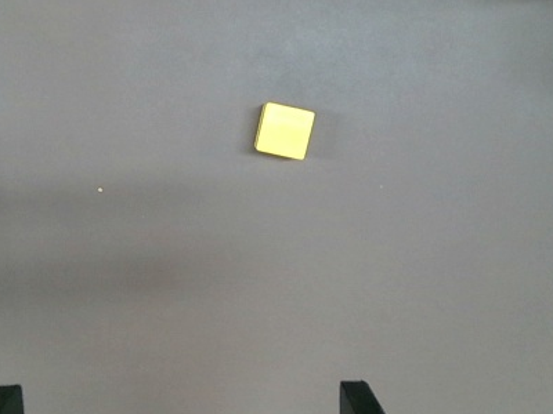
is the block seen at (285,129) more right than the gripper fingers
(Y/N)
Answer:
Y
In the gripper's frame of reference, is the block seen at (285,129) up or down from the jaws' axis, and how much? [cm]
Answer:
8.5 up
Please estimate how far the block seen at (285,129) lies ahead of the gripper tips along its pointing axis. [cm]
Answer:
39.7
